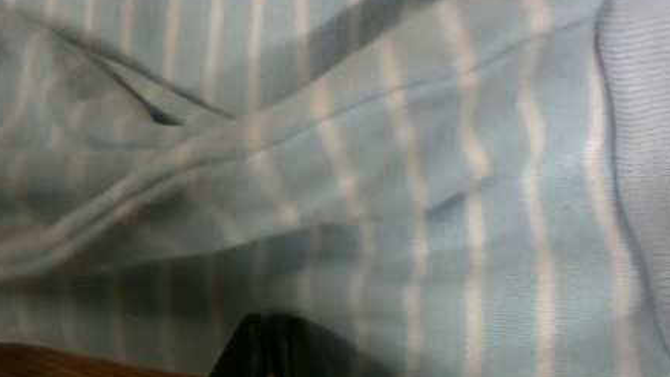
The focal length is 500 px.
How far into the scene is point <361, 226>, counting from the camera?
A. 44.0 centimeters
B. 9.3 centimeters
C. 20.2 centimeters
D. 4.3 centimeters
B.
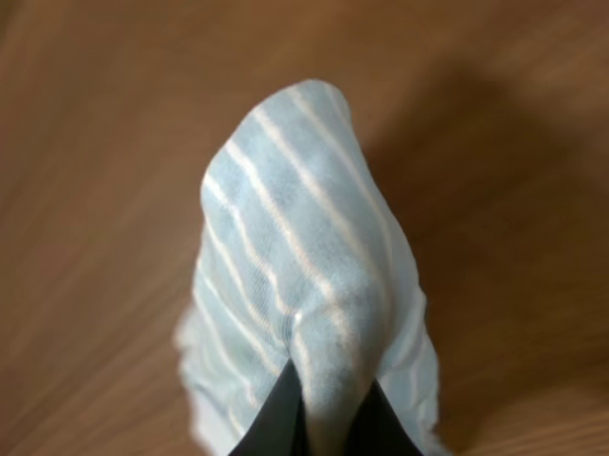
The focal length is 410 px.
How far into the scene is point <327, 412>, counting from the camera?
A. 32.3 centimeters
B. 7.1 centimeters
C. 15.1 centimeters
B.
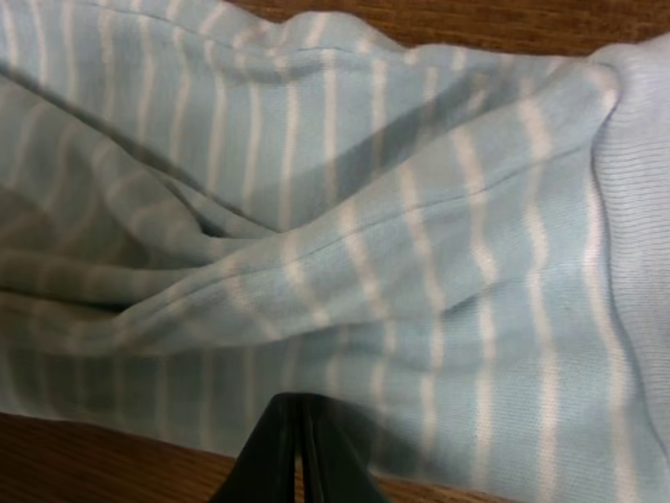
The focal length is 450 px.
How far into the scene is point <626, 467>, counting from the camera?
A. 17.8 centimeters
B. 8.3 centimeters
B.
